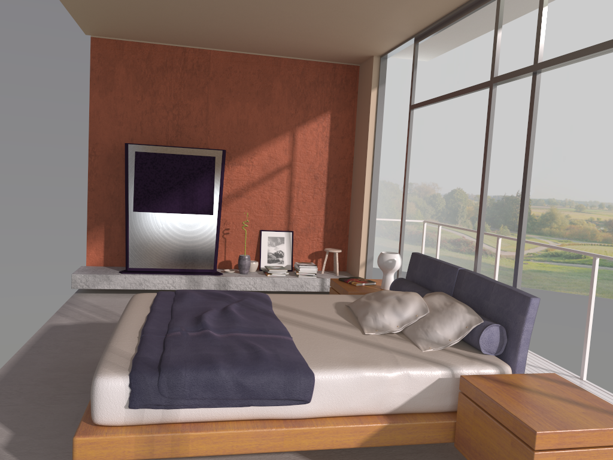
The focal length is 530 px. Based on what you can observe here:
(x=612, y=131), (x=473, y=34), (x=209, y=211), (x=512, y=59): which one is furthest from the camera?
(x=512, y=59)

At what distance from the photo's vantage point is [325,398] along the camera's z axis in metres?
2.71

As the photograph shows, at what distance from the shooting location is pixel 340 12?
16.9 feet

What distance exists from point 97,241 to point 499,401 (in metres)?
5.70

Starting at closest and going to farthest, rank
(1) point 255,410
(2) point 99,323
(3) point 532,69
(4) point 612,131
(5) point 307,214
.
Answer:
1. (1) point 255,410
2. (3) point 532,69
3. (2) point 99,323
4. (5) point 307,214
5. (4) point 612,131

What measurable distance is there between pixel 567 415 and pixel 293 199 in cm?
532

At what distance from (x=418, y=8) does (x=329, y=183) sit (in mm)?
2971

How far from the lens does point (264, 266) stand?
23.3 feet

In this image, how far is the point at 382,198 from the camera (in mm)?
24537

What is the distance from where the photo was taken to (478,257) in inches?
171

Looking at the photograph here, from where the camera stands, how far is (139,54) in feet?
22.0

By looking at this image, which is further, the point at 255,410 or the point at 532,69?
the point at 532,69

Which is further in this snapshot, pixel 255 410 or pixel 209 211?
pixel 209 211

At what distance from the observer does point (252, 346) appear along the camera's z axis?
288cm

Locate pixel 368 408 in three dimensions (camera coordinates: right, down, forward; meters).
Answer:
(0.32, 0.93, 2.77)

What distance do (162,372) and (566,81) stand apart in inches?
876

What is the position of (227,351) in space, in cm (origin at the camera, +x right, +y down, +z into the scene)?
(-41, 64, 280)

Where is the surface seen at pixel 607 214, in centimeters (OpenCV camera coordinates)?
(1159, -59, 2042)

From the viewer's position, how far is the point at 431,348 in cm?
312

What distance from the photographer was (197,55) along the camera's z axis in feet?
22.5

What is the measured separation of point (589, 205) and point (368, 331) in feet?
66.7

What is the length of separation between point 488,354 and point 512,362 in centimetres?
14

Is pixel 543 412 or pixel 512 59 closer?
pixel 543 412
